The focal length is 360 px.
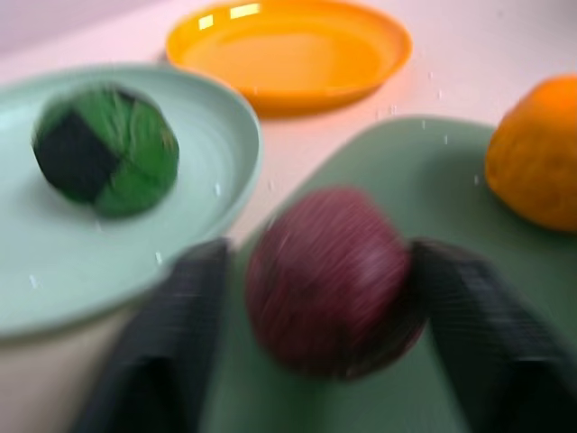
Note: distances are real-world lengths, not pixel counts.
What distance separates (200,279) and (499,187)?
0.494ft

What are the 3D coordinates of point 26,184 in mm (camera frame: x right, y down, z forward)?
(-142, -18, 191)

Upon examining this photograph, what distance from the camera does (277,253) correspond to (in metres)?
0.10

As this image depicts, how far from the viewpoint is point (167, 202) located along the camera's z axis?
18.3 centimetres

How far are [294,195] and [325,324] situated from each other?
0.11 metres

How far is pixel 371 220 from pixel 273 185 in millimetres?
100

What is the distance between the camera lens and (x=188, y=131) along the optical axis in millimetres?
223

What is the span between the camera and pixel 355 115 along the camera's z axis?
0.24 meters

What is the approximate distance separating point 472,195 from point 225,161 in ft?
0.44

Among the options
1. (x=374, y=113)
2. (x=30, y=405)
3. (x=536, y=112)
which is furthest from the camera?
(x=374, y=113)

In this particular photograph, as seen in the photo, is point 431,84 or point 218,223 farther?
point 431,84

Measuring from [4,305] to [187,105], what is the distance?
0.15 metres

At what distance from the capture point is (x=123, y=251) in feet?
0.53

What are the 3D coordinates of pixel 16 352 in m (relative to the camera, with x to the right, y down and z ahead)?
(-0.103, 0.051, 0.133)

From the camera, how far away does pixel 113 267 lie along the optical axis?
15.5 centimetres

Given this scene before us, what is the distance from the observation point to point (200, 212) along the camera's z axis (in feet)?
0.58

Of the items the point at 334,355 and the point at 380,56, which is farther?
the point at 380,56

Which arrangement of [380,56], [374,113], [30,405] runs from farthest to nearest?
1. [380,56]
2. [374,113]
3. [30,405]

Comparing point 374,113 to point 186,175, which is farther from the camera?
point 374,113

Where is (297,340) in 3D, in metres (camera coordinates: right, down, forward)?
(0.002, 0.032, 0.092)

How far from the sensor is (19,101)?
226mm

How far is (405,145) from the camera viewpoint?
0.707 ft

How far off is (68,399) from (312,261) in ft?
0.33
